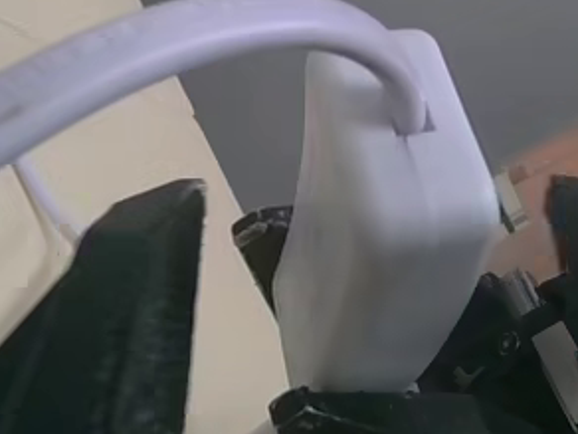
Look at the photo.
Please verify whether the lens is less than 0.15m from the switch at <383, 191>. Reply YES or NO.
YES.
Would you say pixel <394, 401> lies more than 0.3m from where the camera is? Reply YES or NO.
NO.
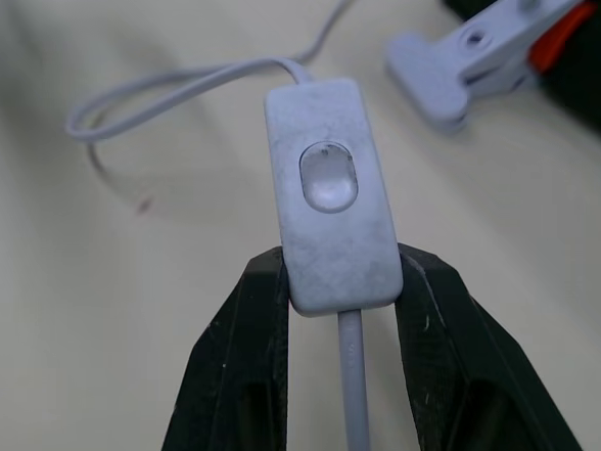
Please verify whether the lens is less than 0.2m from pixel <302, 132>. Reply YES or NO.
YES.
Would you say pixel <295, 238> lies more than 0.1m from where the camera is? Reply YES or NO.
NO.
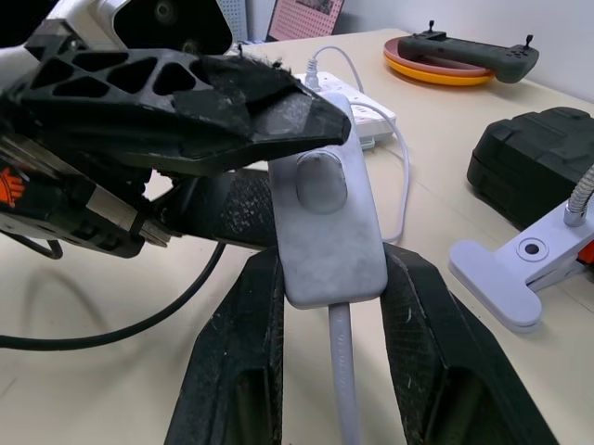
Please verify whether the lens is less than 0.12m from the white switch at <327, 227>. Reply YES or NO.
YES.
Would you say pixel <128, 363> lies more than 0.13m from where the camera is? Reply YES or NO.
YES.
